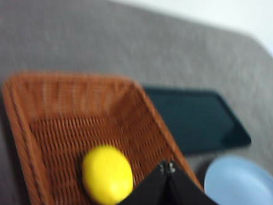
Distance from the jaw tips to the small bright yellow oval lemon at pixel (107, 176) along the approach axis? I need it in cm.
15 centimetres
In this picture, the small bright yellow oval lemon at pixel (107, 176) is left of the gripper or right?
left
For the small bright yellow oval lemon at pixel (107, 176), give the up-or-down offset from the gripper's boresight in the wrist image. I need it in cm.
down 10 centimetres
